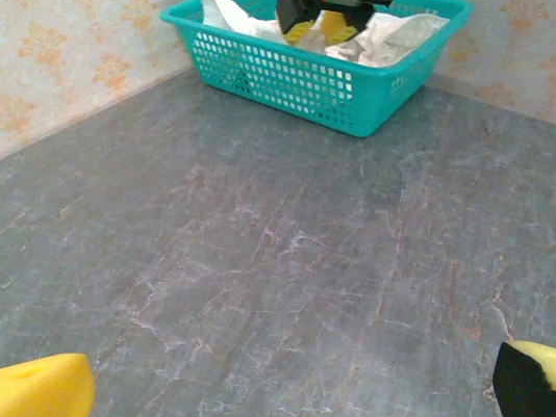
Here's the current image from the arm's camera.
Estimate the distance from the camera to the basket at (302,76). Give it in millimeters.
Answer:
464 millimetres.
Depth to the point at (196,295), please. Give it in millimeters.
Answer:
341 millimetres.
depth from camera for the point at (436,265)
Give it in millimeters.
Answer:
350 millimetres.
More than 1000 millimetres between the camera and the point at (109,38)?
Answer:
No.
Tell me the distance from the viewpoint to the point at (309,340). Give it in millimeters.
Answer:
306 millimetres.
